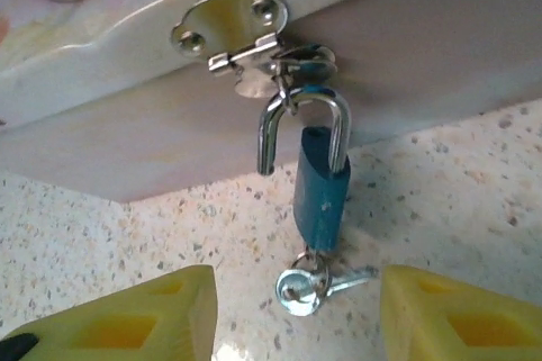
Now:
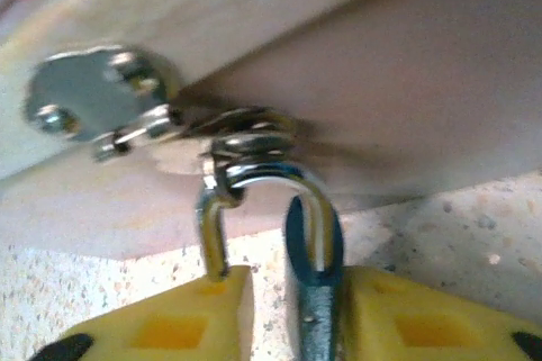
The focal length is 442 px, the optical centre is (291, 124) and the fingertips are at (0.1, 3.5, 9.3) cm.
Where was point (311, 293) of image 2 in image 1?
[328, 187]
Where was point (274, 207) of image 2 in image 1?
[285, 140]
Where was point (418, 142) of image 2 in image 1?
[408, 83]
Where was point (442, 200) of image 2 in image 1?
[411, 135]
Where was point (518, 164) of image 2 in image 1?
[467, 106]
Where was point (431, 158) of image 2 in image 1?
[412, 97]
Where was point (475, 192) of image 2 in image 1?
[434, 129]
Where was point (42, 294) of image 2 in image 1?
[36, 238]
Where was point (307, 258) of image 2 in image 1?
[328, 160]
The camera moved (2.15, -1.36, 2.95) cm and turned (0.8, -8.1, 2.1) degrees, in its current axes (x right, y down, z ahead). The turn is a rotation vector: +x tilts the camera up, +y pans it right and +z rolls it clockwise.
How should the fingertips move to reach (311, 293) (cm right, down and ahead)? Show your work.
Same point in image 1: (328, 187)
Lens distortion: small
Corrected for the turn = (328, 187) rotated by (-0.8, 8.1, -2.1) degrees = (395, 192)
Disparity in y = 192 - 293 = -101 px
Pixels from centre = 192 - 124 = 68 px
Depth = (focal length * move down - pixels from centre * move ahead) / disparity = (442 * (-1.36) - 68 * 2.95) / (-101) = (-601.12 - 200.6) / (-101) = -801.72 / (-101) = 7.9 cm
Right of the camera = (x - centre x) * depth / focal length = (311 - 291) * 7.9 / 442 = 0.4 cm
Down from the camera = (y - centre y) * depth / focal length = (293 - 124) * 7.9 / 442 = 3.0 cm
From the fingertips = (right, down, depth) - fingertips = (0.4, 3.0, 7.9) - (0.1, 3.5, 9.3) = (0.3, -0.5, -1.4) cm
Between the fingers? yes
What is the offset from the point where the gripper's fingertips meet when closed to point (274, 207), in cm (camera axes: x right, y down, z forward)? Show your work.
Same point in image 1: (285, 140)
Lens distortion: small
Corrected for the turn = (285, 140) rotated by (-0.8, 8.1, -2.1) degrees = (349, 145)
Disparity in x = 349 - 274 = 75 px
Pixels from centre = 349 - 291 = 58 px
Depth = (focal length * move right - pixels from centre * move ahead) / disparity = (442 * 2.15 - 58 * 2.95) / 75 = (950.3 - 171.1) / 75 = 779.2 / 75 = 10.4 cm
Right of the camera = (x - centre x) * depth / focal length = (274 - 291) * 10.4 / 442 = -0.4 cm
Down from the camera = (y - centre y) * depth / focal length = (207 - 124) * 10.4 / 442 = 2.0 cm
From the fingertips = (right, down, depth) - fingertips = (-0.4, 2.0, 10.4) - (0.1, 3.5, 9.3) = (-0.5, -1.5, 1.1) cm
Between the fingers? no
